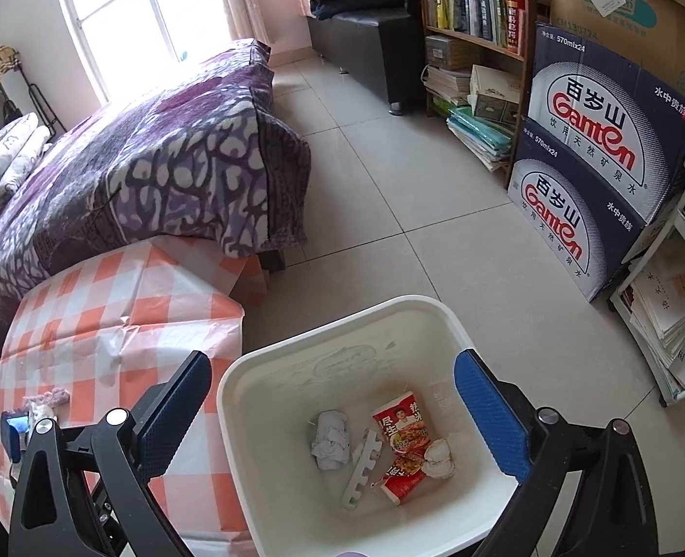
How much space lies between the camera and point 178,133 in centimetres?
38.7

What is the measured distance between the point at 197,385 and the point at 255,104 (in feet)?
1.644

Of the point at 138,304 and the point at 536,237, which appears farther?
the point at 536,237

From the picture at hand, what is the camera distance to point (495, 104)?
22.76 inches

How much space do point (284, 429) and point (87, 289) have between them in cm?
36.7

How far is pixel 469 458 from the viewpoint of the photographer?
0.287 m

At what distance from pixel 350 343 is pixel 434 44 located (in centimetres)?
94.1

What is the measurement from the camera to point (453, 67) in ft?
2.357

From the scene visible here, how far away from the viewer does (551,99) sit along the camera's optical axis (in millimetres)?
410

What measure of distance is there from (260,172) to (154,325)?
268mm

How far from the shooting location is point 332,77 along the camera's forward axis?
142.4cm

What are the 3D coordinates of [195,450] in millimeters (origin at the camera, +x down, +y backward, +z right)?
(152, -209, -128)

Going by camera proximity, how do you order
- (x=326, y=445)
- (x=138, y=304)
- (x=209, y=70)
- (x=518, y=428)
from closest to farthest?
(x=518, y=428) → (x=138, y=304) → (x=326, y=445) → (x=209, y=70)

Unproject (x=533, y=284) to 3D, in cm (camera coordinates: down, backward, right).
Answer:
(1.5, -54.2, 40.2)

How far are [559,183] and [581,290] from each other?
0.774 ft

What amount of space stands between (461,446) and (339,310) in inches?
13.54

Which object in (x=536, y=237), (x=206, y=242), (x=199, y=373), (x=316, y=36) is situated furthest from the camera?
(x=316, y=36)

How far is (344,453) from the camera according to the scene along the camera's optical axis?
39.4 centimetres

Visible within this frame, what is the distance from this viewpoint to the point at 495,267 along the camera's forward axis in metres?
0.581

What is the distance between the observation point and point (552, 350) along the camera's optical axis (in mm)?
457

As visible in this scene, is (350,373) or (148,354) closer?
(148,354)

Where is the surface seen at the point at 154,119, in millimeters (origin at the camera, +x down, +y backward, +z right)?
(-343, -487, -405)
